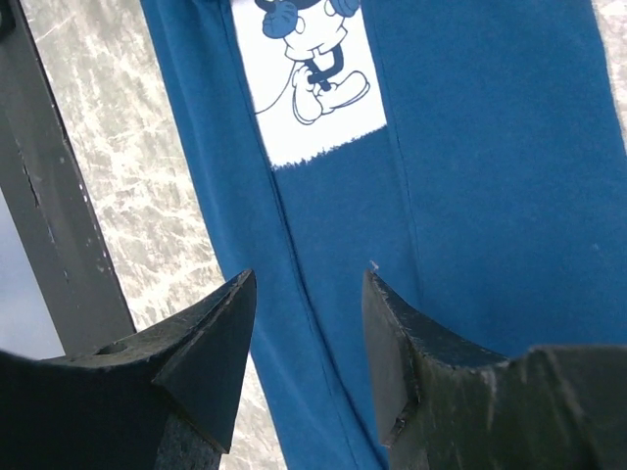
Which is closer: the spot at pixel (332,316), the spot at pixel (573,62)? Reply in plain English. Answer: Going with the spot at pixel (573,62).
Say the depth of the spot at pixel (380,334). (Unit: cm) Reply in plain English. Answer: Estimated at 10.2 cm.
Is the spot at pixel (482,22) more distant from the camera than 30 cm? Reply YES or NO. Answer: NO
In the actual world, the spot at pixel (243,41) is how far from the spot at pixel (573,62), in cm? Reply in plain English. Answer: Looks like 18.3 cm.
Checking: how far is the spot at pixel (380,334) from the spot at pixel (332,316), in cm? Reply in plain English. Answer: I get 15.8 cm.
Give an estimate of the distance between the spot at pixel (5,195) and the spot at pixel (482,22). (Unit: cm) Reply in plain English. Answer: The distance is about 45.3 cm.
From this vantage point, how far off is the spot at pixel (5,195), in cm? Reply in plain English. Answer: Somewhere near 38.8 cm.
